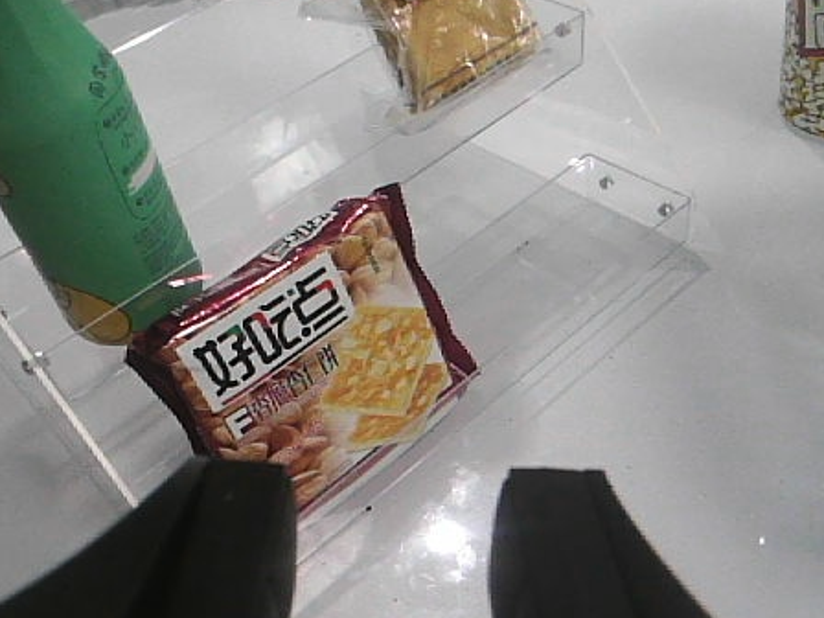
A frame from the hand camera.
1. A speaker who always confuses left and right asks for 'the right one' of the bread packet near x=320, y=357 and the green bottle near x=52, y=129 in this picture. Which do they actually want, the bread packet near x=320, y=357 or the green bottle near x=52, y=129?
the green bottle
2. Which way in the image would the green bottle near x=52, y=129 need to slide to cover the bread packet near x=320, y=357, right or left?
right
